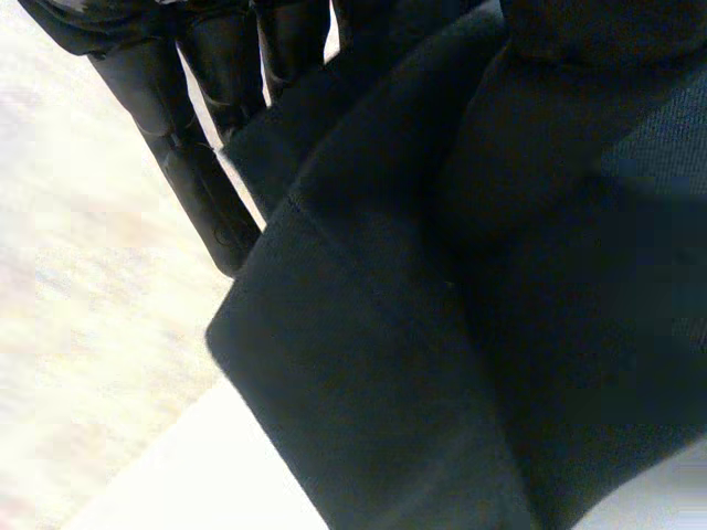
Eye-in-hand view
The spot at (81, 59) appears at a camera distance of 49.5 cm.
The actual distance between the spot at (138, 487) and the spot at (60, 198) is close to 34.2 cm.
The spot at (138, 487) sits 48.3 cm from the camera.
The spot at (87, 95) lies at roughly 50.0 cm from the camera.
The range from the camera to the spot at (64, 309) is 50.1 cm.
